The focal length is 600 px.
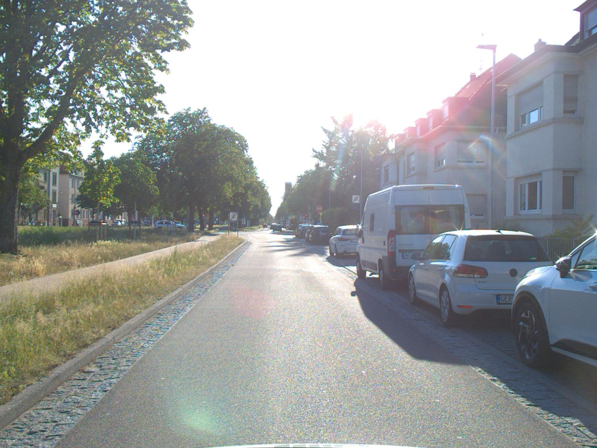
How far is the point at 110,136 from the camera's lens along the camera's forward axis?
810 inches

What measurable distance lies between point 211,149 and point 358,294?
139ft

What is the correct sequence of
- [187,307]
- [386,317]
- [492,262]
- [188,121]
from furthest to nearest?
[188,121], [187,307], [386,317], [492,262]

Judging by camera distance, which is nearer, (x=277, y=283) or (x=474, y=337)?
(x=474, y=337)

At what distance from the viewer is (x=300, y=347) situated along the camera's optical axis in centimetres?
713

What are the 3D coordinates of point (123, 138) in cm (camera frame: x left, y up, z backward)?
(585, 272, -2009)

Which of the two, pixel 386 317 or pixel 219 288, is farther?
pixel 219 288

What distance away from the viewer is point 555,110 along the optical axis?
2022cm

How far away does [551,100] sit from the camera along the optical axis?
20380 millimetres

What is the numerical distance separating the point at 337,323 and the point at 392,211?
18.3 feet

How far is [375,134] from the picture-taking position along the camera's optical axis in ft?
221

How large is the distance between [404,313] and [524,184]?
14751 mm

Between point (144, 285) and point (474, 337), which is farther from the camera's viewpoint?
point (144, 285)

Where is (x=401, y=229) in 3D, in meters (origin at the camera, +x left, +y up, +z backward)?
(-2.42, -0.11, -14.23)

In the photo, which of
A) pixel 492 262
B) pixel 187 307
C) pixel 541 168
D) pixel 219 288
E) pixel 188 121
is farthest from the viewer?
pixel 188 121

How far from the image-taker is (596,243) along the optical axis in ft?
19.4

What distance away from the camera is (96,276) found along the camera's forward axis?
11853 mm

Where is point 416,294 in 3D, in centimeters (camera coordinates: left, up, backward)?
(-234, -135, -1205)

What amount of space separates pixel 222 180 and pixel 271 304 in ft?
155

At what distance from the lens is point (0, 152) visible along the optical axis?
1758cm

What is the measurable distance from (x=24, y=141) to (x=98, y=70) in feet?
10.6

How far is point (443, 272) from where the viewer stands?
9.85 meters

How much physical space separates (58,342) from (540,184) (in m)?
18.9
